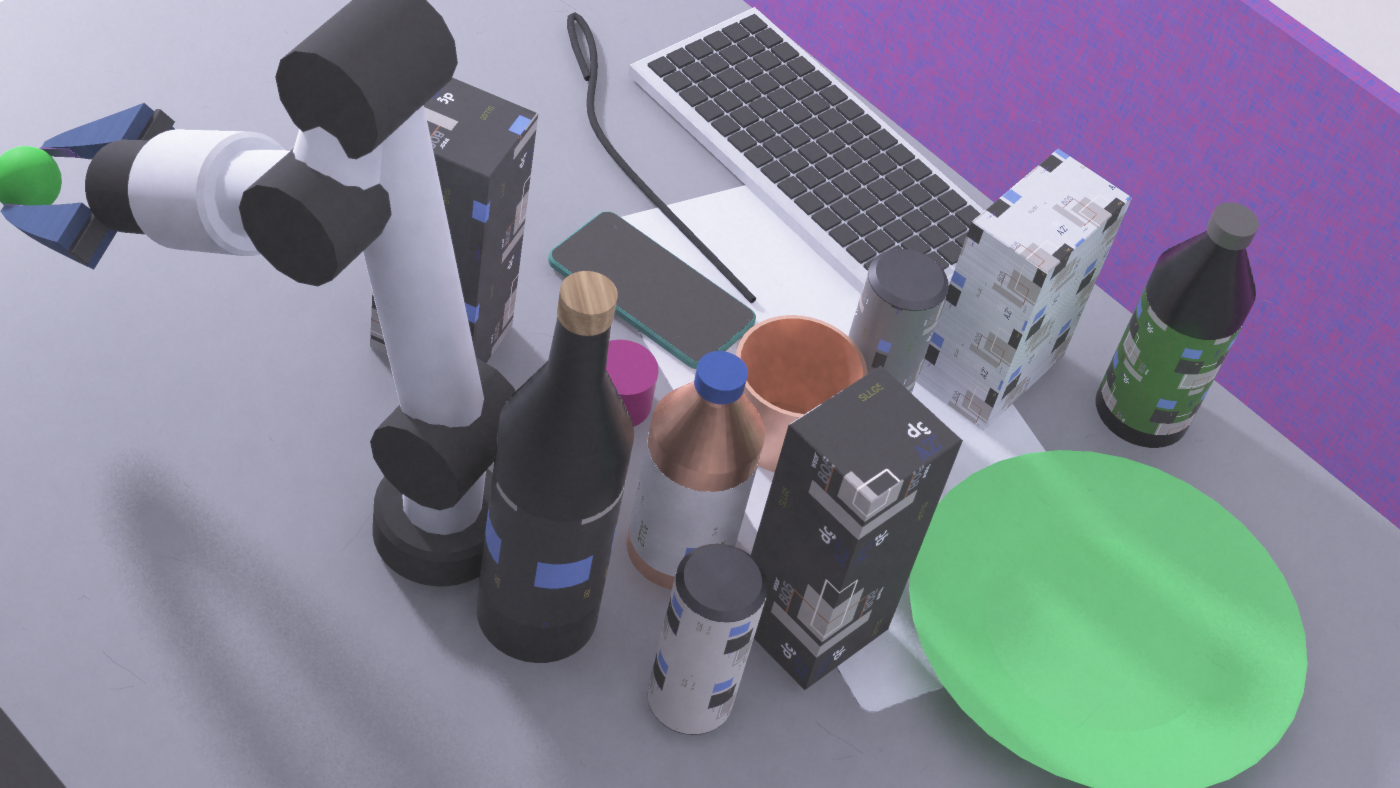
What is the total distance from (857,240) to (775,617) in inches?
14.11

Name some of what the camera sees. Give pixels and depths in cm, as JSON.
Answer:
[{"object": "plate", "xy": [1108, 622], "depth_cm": 139.6}]

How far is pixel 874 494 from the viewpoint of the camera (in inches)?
46.62

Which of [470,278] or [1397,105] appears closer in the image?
[470,278]

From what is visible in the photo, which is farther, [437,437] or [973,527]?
[973,527]

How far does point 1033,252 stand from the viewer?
1.372 meters

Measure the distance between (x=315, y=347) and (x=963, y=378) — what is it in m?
0.441

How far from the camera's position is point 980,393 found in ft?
4.817

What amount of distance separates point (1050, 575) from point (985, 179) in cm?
65.0

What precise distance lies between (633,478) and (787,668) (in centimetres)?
17.3

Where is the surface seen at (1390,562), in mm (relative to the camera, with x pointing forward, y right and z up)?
(1471, 473, -115)

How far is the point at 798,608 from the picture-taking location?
4.241 feet

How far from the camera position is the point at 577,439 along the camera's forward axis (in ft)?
3.823

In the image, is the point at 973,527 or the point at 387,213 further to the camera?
the point at 973,527

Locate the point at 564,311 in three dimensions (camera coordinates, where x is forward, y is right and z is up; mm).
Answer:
(1110, -70, 43)

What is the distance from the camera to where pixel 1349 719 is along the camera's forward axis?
4.538 ft

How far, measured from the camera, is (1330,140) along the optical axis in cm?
166.8

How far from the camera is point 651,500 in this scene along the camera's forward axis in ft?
4.322
